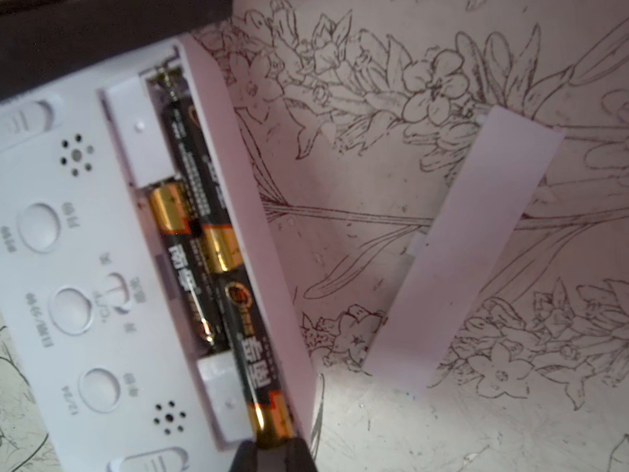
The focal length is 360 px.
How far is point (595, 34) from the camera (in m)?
0.111
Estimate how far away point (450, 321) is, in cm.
12.9
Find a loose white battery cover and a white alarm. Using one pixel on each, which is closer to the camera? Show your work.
Loose white battery cover: pixel (466, 252), depth ≈ 12.5 cm
White alarm: pixel (30, 285), depth ≈ 10.1 cm
Compare the depths: 10.1 < 12.5
Closer to the camera: white alarm
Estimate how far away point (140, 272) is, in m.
0.096
